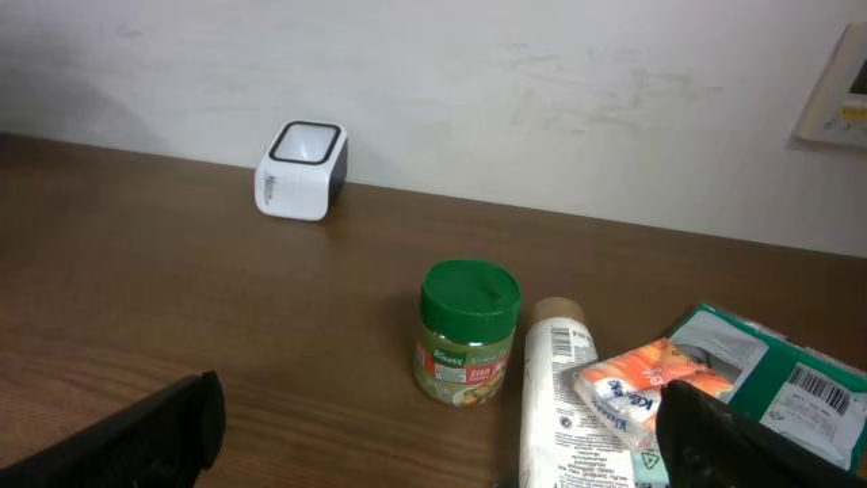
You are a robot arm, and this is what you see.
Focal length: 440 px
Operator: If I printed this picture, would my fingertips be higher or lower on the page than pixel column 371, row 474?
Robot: higher
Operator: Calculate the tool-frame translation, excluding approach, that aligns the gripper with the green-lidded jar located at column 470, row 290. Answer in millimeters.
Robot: right by 26mm and down by 76mm
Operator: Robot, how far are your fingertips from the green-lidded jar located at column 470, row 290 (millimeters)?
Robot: 194mm
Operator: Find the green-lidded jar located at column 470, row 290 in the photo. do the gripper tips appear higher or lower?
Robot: lower
